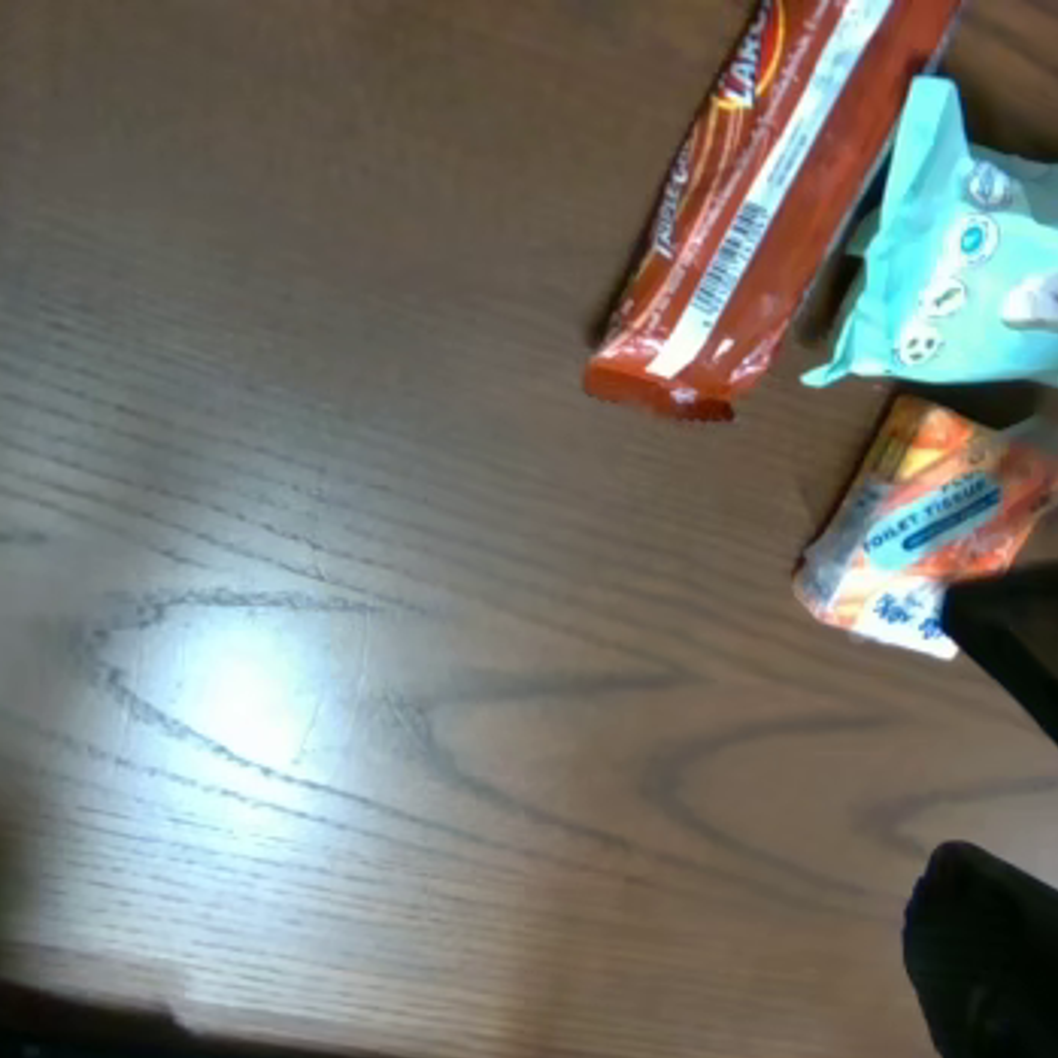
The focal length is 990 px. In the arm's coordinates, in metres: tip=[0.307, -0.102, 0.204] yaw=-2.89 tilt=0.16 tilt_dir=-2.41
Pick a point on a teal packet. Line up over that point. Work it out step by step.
Teal packet: pixel (1050, 268)
Going straight down, the gripper lands at: (327, 393)
Offset right in the image ≈ 0.190 m
Offset up in the image ≈ 0.040 m
Image right, in the arm's axes = (cos(yaw), sin(yaw)) = (cos(-2.89), sin(-2.89)) = (-0.969, -0.249)
Image up, in the arm's axes = (-sin(yaw), cos(yaw)) = (0.249, -0.969)
Move = offset right × image right + offset up × image up = 0.190 × (-0.969, -0.249) + 0.040 × (0.249, -0.969) = (-0.174, -0.086) m
Target = tip + move = (0.307, -0.102) + (-0.174, -0.086) = (0.133, -0.188) m
Distance to move = √((-0.174)² + (-0.086)²) = 0.194 m
Already lined up (within 0.02 m)? 0.194 ≥ 0.02, so no
